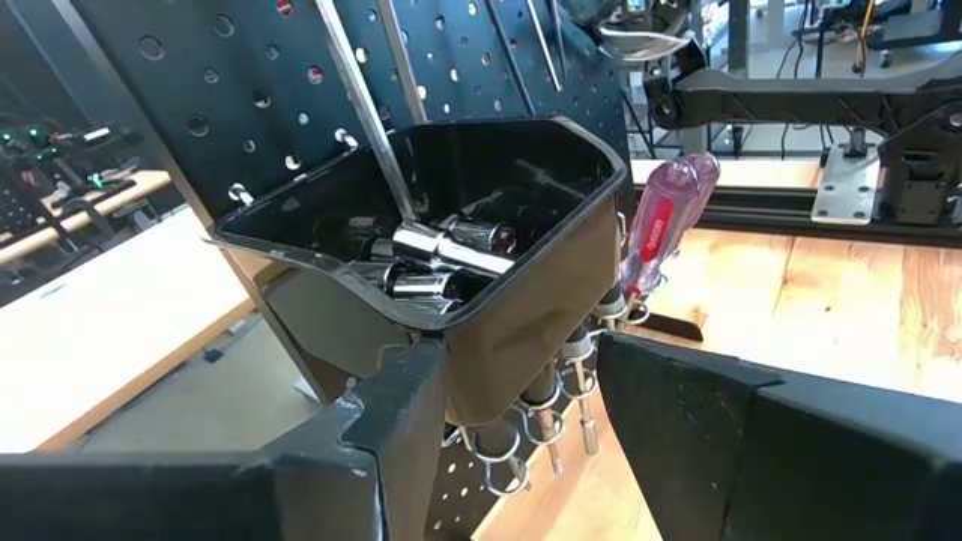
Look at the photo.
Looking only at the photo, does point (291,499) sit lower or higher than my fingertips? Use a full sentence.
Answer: In the photo, point (291,499) appears lower than the fingertips.
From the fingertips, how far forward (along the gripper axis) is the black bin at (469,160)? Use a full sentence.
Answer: Measured along the approach axis, the fingertips are short of the black bin at (469,160) by 4.5 inches.
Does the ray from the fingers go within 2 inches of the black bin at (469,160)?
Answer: yes
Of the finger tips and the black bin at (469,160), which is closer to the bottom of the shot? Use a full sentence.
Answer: The finger tips are closer to the bottom edge than the black bin at (469,160).
